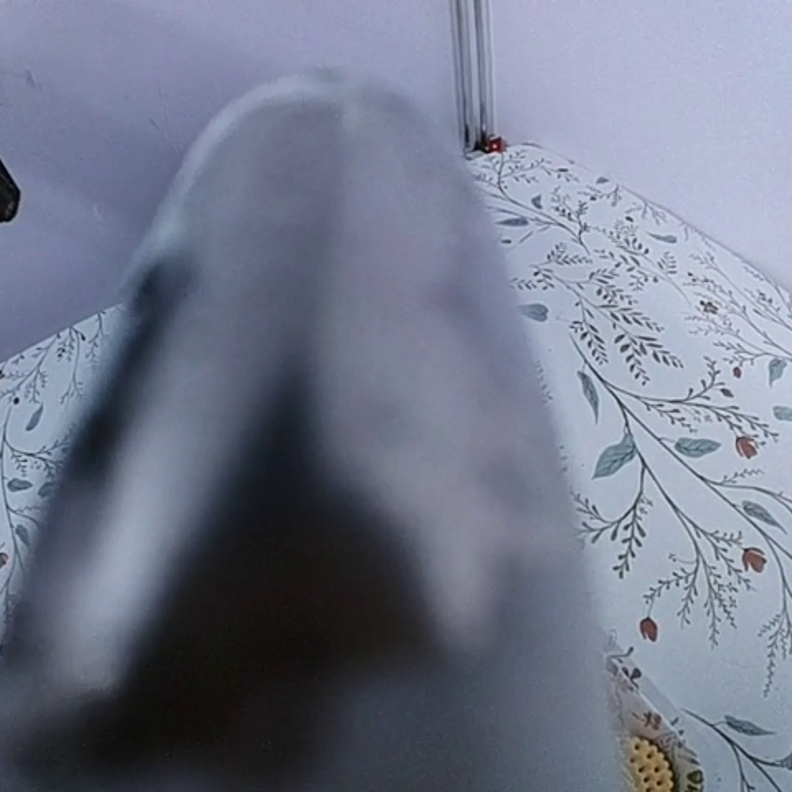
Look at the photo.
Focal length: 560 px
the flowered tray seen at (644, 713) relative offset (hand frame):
0.134 metres right, 0.112 metres down and 0.046 metres forward.
